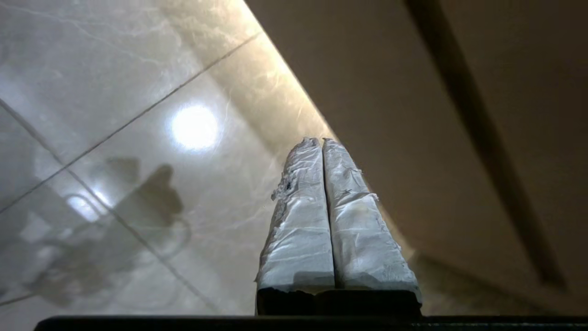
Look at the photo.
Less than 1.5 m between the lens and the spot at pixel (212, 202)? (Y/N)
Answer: Y
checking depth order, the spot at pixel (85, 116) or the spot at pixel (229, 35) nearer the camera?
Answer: the spot at pixel (85, 116)
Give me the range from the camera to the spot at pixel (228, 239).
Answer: 0.699 m
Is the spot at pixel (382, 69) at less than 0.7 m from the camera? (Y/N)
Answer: Y
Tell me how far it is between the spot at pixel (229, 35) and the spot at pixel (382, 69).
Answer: 0.450 m
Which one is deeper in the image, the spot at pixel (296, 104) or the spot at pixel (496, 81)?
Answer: the spot at pixel (296, 104)
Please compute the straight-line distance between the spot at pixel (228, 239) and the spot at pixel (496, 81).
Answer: 0.605 m
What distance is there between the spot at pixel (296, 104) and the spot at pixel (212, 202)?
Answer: 0.317 m
